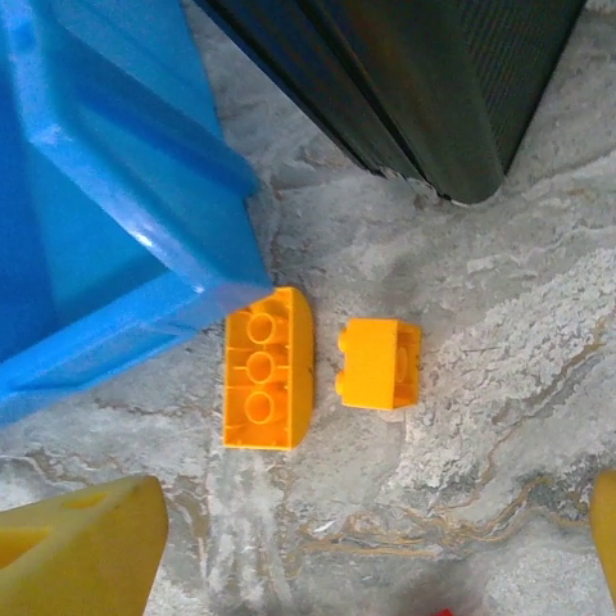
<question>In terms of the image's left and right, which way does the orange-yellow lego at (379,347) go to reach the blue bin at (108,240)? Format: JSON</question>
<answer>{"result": "left"}</answer>
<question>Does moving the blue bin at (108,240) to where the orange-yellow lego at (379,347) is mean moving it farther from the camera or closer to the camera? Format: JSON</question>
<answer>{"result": "closer"}</answer>
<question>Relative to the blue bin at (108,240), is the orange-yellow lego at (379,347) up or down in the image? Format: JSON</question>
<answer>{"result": "down"}</answer>
